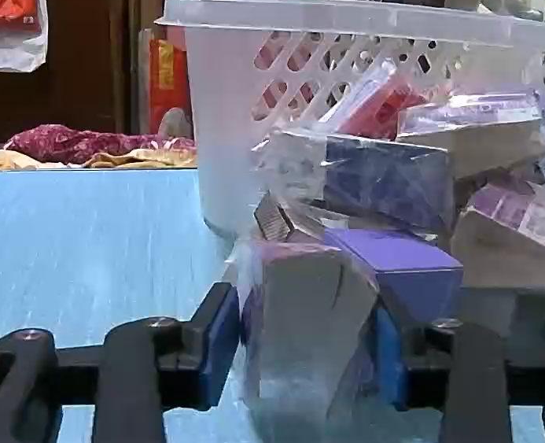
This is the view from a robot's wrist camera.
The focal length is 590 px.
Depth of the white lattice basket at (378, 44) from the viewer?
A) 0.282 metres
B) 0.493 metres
A) 0.282 metres
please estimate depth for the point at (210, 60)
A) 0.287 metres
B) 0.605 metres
A) 0.287 metres
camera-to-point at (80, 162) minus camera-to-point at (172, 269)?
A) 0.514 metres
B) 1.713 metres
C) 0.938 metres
C) 0.938 metres
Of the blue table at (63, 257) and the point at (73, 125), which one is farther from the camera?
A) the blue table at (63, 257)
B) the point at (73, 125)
B) the point at (73, 125)
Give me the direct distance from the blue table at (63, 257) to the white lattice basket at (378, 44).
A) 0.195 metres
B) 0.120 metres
A) 0.195 metres
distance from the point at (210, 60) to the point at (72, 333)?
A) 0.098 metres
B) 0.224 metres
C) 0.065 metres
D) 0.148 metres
D) 0.148 metres
